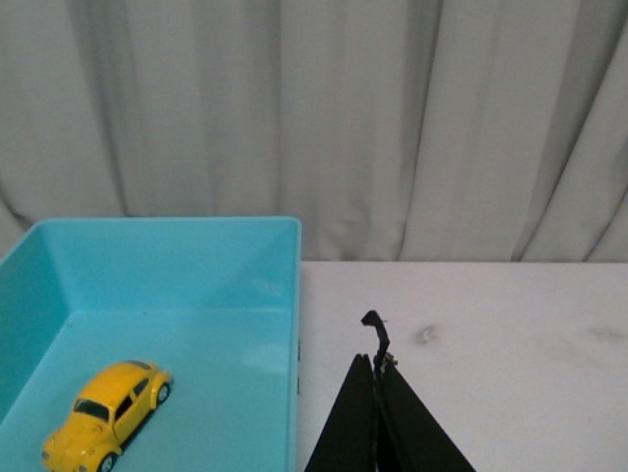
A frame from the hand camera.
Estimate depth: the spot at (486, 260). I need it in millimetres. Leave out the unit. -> 609
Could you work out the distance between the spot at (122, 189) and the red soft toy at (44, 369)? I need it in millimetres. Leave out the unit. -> Not in frame.
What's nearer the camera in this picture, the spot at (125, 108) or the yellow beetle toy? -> yellow beetle toy
